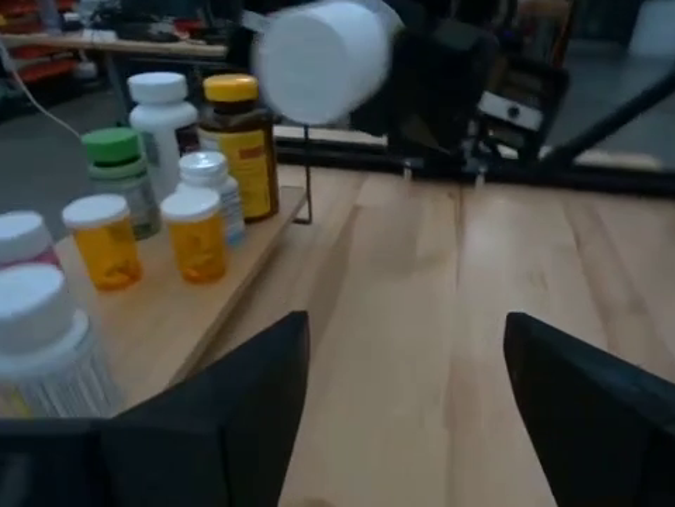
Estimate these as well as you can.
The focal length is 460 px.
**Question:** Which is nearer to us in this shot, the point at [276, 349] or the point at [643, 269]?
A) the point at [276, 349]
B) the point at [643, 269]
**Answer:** A

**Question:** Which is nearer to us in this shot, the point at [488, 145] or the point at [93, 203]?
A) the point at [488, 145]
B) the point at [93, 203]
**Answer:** A

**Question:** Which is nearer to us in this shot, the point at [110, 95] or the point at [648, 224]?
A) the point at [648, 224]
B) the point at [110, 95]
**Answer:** A

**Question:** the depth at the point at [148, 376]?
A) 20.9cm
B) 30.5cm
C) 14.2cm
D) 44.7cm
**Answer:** B

